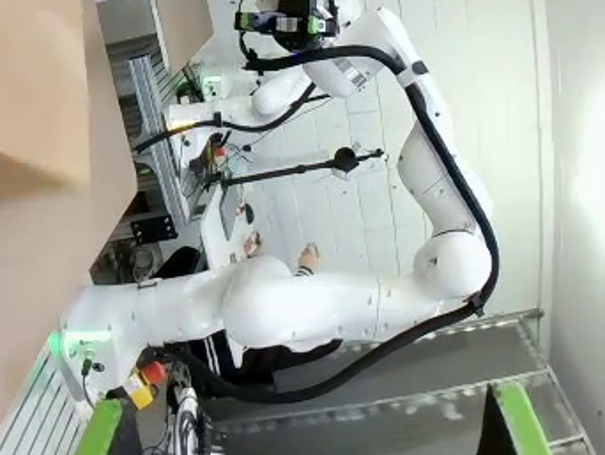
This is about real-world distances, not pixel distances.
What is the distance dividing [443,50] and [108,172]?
277.9cm

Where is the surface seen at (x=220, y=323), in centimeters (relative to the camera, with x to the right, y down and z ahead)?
(-13.4, 15.7, 103.8)

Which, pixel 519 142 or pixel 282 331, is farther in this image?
pixel 519 142

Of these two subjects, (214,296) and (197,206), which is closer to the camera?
(214,296)

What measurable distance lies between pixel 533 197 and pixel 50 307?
3.494 m

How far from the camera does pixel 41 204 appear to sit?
0.729m

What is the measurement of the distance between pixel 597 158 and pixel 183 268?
209.0cm

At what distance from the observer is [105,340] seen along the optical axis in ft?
3.292

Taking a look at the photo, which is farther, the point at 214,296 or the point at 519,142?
the point at 519,142

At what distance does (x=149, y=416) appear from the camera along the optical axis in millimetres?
1250

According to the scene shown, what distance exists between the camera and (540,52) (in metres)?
3.373

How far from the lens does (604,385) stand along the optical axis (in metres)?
3.293

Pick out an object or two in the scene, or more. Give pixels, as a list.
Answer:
- box (20, 39)

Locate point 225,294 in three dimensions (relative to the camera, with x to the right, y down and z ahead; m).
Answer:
(-0.124, 0.110, 1.035)

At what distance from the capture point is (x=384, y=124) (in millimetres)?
3487

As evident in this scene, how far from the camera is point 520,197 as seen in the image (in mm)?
3754

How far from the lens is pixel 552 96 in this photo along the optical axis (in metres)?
3.449

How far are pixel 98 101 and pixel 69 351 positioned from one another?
0.411 m
